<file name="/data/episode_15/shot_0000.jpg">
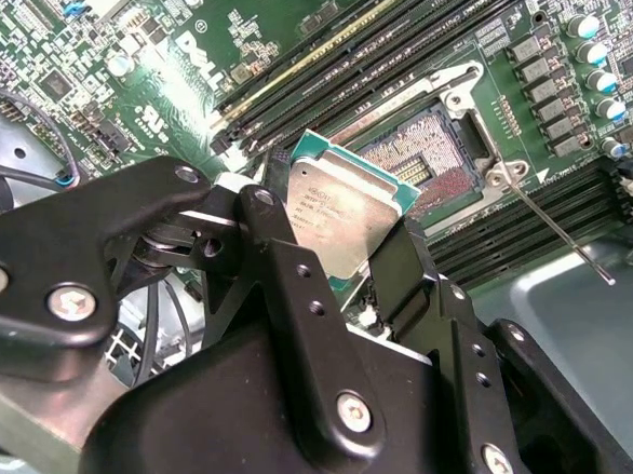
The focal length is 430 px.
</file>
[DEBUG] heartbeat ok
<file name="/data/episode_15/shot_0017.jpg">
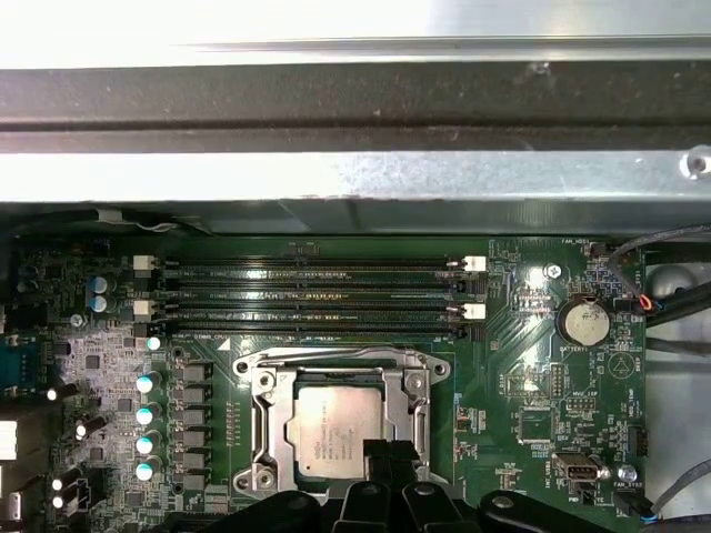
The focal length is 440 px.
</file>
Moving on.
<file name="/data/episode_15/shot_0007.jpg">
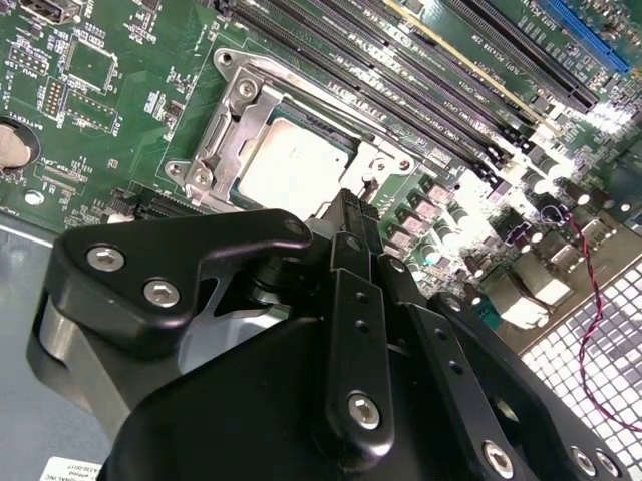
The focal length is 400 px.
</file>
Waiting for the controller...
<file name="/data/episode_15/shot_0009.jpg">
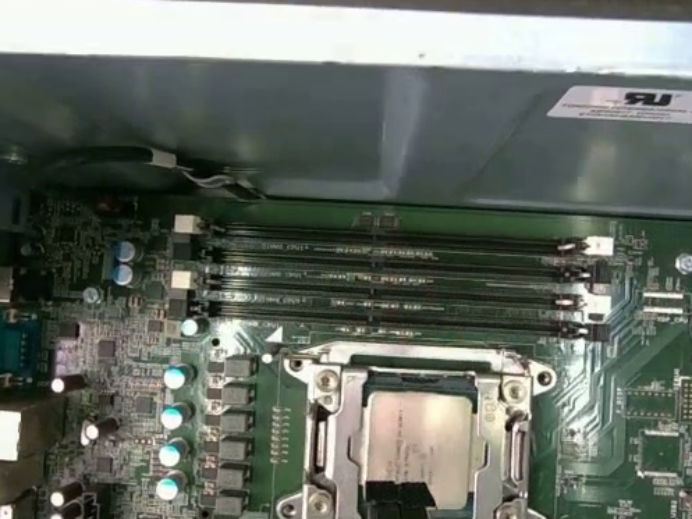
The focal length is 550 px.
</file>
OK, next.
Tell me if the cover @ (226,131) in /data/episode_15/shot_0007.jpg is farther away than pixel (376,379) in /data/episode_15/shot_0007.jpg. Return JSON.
{"result": true}
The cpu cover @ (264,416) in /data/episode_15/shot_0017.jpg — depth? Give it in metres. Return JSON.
{"result_m": 0.206}
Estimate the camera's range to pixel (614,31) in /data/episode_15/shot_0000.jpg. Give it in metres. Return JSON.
{"result_m": 0.179}
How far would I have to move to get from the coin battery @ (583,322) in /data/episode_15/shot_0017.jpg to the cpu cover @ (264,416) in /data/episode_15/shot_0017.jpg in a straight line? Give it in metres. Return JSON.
{"result_m": 0.153}
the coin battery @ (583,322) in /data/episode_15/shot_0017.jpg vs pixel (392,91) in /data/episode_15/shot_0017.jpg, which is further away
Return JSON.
{"result": "coin battery @ (583,322) in /data/episode_15/shot_0017.jpg"}
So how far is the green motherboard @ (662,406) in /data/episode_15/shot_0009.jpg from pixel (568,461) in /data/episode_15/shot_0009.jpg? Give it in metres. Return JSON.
{"result_m": 0.041}
